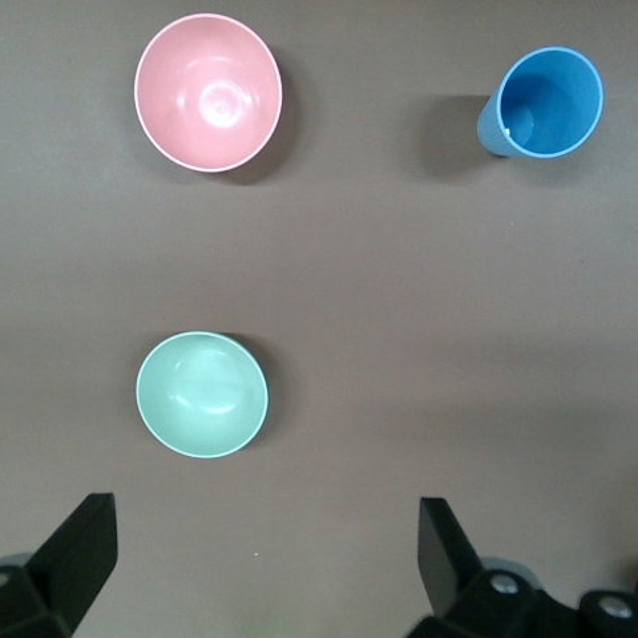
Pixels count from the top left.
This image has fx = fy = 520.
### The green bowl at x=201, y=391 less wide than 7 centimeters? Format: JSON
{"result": false}

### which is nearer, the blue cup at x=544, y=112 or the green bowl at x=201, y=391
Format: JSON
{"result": "blue cup"}

